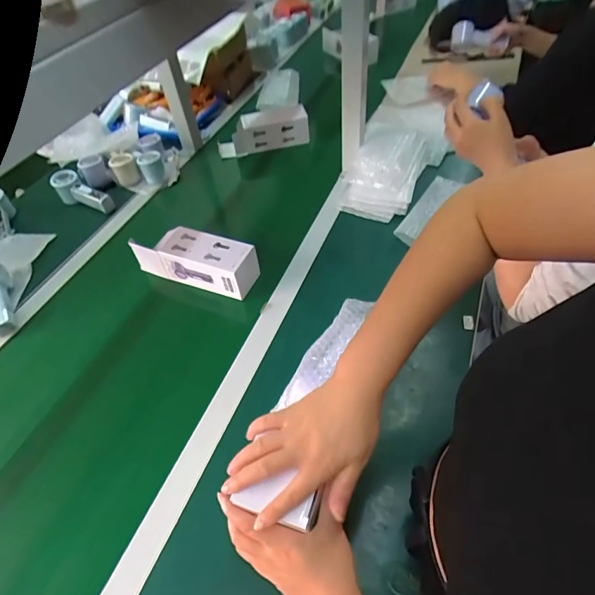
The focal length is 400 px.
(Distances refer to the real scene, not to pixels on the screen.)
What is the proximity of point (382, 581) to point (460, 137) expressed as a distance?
57.4 cm

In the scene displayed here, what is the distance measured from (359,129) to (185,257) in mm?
446

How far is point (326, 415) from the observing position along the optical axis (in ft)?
1.125

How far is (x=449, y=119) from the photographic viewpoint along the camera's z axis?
604mm

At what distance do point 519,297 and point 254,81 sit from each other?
1267mm

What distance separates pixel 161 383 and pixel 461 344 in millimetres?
530

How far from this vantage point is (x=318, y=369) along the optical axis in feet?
1.731

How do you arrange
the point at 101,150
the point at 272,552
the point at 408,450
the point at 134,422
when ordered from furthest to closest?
the point at 101,150, the point at 134,422, the point at 408,450, the point at 272,552

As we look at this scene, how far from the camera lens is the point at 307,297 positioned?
74.8 cm

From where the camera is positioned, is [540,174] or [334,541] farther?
[334,541]

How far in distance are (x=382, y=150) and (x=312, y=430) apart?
0.703m

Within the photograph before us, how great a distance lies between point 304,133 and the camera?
3.322 ft

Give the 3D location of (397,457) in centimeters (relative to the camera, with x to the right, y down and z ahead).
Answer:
(13.0, 20.7, 51.5)

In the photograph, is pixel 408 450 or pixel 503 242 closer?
pixel 503 242

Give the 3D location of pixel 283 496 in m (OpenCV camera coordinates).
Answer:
(-0.011, 0.163, 0.326)

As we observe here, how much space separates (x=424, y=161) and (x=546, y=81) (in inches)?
11.19

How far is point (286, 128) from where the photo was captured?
1.008 meters

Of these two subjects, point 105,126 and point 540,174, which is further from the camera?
point 105,126

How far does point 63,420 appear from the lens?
2.193ft

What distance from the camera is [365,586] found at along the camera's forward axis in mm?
432

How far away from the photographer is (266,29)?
64.93 inches

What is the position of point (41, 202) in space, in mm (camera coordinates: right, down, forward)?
(-616, -230, 960)

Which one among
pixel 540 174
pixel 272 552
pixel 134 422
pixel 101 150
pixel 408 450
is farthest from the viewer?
pixel 101 150
